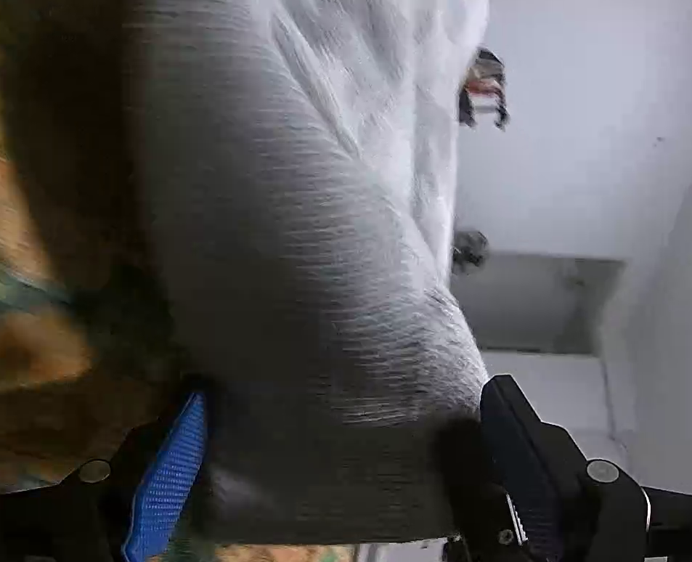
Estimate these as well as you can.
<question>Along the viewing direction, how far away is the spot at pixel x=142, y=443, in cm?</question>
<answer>8.3</answer>
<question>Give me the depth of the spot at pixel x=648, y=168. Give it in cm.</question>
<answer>265.9</answer>
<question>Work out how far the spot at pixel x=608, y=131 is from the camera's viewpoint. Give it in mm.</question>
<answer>2547</answer>
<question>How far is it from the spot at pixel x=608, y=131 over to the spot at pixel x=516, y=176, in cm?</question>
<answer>76.8</answer>
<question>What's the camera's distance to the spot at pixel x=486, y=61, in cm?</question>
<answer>208.5</answer>
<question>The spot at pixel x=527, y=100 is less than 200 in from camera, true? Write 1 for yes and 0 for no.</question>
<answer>1</answer>
